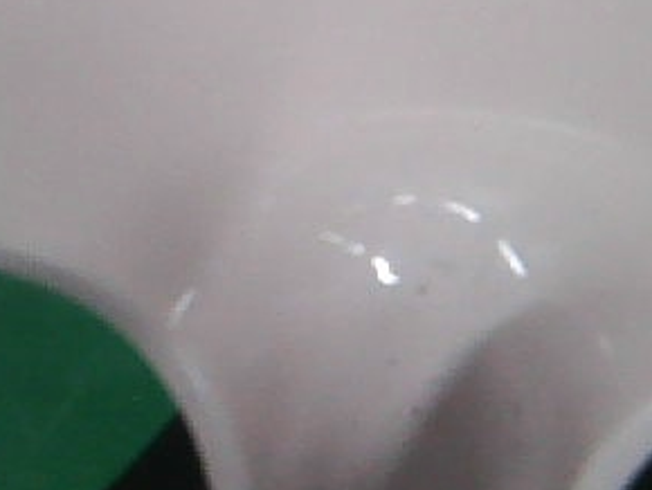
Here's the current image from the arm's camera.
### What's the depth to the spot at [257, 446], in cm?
9.7

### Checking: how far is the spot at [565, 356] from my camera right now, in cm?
10.1

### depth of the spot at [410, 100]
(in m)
0.115

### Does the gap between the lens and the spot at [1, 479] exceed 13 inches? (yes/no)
No

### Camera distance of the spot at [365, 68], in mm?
117

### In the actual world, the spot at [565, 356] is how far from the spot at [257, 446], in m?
0.029

